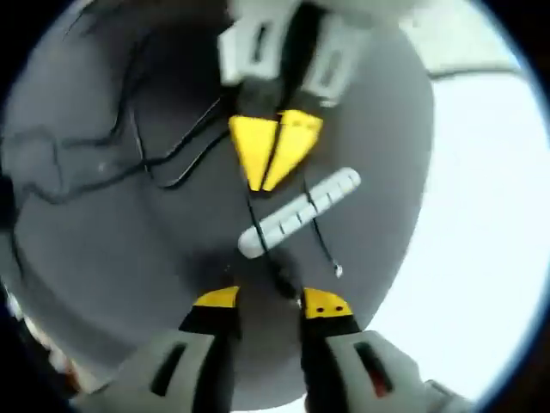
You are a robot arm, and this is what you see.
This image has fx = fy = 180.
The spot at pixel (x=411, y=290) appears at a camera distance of 23.0 centimetres.
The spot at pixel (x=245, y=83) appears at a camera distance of 7.7 centimetres.
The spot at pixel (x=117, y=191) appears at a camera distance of 8.6 centimetres.
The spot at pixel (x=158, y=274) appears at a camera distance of 10.4 centimetres.
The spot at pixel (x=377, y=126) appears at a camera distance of 19.0 centimetres.
